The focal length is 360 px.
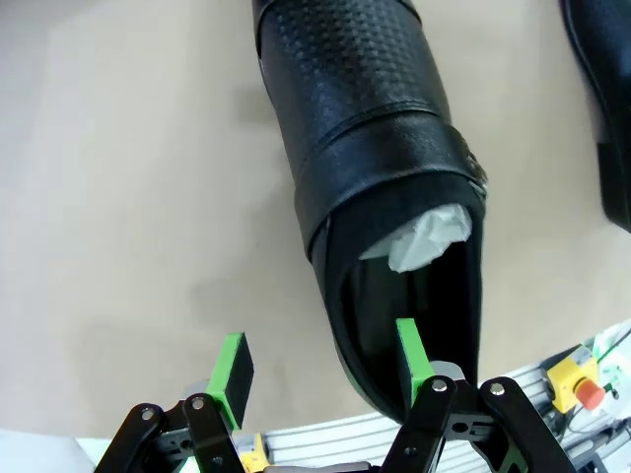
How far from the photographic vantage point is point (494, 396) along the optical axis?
0.088m

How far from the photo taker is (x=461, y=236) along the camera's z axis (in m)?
0.126

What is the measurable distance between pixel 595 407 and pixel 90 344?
58.5 cm

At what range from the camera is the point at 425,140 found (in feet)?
0.364

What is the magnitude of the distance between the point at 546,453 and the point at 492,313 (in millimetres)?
190

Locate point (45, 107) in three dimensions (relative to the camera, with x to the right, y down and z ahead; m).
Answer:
(-0.172, -0.085, 0.168)

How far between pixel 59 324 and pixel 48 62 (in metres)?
0.184

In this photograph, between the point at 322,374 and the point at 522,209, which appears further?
the point at 322,374

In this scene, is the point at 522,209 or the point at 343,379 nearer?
the point at 522,209

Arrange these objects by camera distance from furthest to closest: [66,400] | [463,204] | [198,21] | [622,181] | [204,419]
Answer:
1. [66,400]
2. [622,181]
3. [198,21]
4. [463,204]
5. [204,419]

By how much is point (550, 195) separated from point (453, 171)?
160 mm

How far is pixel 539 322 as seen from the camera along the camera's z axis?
247 millimetres

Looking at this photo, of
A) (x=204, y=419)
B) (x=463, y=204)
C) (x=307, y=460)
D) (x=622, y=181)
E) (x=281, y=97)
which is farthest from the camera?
(x=307, y=460)

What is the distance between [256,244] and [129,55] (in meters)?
0.137

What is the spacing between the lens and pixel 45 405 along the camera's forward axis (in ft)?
0.772

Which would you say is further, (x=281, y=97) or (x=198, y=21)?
(x=198, y=21)

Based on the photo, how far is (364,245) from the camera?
112 mm

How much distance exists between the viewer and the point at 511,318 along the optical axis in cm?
24.2

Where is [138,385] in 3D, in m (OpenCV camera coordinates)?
(-0.135, 0.109, 0.233)

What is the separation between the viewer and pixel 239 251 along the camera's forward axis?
0.208 m

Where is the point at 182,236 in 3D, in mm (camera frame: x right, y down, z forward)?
(-80, -4, 202)

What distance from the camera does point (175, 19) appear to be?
0.164m

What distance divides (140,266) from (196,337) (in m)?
0.060
